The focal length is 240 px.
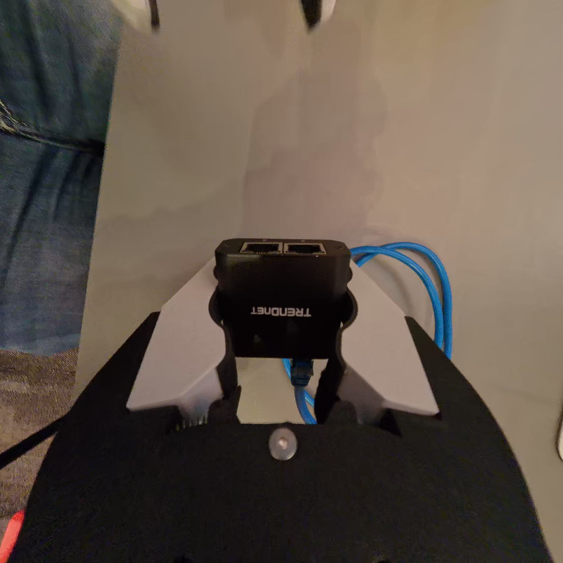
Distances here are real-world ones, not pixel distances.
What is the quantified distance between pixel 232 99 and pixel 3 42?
0.616 ft

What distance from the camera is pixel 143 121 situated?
197 mm

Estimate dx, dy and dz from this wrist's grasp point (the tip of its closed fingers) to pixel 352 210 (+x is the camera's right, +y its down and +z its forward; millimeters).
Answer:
(63, -48, 57)

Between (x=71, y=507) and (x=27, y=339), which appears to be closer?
(x=71, y=507)

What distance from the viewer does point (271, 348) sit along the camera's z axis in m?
0.105

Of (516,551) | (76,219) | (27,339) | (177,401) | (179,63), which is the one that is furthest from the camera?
(27,339)

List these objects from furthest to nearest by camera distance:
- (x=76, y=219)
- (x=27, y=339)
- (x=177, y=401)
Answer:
(x=27, y=339)
(x=76, y=219)
(x=177, y=401)

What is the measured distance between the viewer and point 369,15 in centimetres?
20.2

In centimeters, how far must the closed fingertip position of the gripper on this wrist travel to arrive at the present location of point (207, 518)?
12.6

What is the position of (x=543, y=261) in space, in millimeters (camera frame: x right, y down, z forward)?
(243, -18, 220)

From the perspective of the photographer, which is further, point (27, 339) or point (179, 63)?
point (27, 339)

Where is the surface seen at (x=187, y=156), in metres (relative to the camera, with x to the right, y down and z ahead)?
(-0.080, -0.106, 0.200)

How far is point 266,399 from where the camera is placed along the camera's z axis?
21.4 centimetres

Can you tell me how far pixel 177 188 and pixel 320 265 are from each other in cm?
16.9

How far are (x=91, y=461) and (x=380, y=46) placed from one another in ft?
1.024

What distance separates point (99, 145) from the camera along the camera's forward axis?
0.262 metres

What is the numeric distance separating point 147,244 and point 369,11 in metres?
0.275

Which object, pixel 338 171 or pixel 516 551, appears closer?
pixel 516 551

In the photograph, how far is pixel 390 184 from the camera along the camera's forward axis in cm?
21.0

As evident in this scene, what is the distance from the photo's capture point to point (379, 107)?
20.6 cm

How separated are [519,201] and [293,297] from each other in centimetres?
25.7

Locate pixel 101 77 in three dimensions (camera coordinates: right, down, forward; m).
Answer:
(-0.178, -0.201, 0.233)

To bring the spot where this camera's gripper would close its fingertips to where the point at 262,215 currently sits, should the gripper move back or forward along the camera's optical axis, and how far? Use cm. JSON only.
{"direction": "forward", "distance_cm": 5.3}

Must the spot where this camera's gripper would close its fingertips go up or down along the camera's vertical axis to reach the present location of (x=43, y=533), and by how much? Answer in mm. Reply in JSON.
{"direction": "down", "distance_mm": 59}

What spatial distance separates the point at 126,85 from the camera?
19.5 cm

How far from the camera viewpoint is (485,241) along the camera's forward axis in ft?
0.709

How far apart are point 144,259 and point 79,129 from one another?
167 mm
